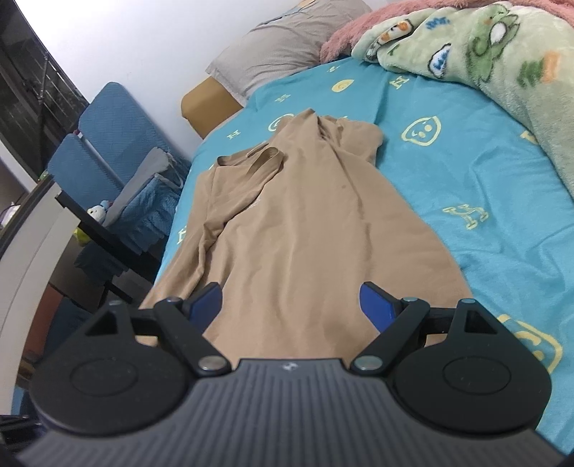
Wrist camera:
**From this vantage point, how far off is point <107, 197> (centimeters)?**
124cm.

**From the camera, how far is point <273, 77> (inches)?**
33in.

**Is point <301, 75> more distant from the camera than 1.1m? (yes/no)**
No.

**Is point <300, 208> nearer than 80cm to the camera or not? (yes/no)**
Yes.

